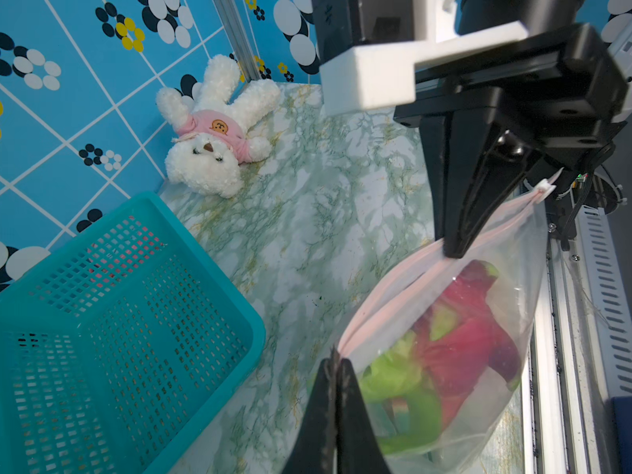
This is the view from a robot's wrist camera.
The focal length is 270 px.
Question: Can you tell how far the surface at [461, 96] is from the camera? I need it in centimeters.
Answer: About 13.3 centimeters

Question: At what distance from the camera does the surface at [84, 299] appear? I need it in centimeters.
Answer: About 46.9 centimeters

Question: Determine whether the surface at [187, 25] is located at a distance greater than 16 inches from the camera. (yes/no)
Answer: Yes

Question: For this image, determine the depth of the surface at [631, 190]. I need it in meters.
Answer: About 0.403 meters

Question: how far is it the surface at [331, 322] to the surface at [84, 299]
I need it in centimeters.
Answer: About 41.6 centimeters

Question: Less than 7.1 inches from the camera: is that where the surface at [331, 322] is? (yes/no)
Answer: No

